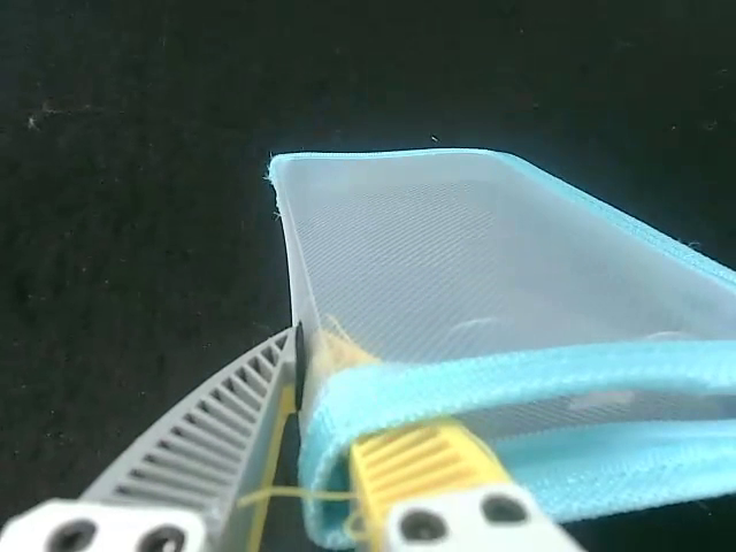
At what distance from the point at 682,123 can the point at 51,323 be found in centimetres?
37.6

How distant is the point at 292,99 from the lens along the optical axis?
0.32 m

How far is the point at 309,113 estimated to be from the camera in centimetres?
31.6

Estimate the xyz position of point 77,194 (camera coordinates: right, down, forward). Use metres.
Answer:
(-0.151, -0.040, 0.286)

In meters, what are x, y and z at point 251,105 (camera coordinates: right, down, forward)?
(-0.063, -0.098, 0.316)

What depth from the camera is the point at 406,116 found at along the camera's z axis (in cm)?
31.7

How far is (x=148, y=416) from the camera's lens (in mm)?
249

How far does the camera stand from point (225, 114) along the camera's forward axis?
1.027ft

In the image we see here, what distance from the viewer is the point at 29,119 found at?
30.3 centimetres

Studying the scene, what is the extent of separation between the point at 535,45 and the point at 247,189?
207 mm

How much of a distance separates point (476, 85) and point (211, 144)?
166 mm

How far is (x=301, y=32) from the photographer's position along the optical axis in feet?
1.10

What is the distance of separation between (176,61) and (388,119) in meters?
0.14

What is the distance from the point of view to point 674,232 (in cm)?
29.4

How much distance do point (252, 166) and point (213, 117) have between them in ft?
0.14

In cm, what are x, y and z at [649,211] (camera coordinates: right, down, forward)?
(16.8, -3.3, 30.0)

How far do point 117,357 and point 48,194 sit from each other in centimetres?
10.1

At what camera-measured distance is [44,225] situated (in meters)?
0.28
